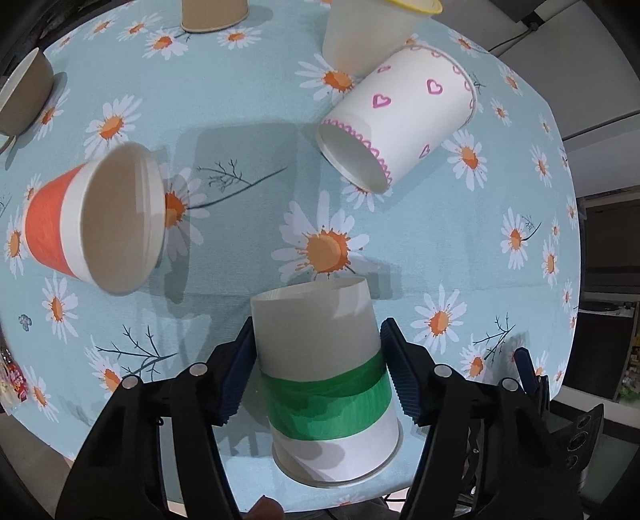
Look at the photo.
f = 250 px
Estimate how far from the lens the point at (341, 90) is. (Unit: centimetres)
15.5

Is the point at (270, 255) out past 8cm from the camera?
Yes

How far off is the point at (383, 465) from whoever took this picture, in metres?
0.092

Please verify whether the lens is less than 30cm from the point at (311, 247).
Yes

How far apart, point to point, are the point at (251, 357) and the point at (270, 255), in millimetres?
64

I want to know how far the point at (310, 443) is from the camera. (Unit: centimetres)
8.6

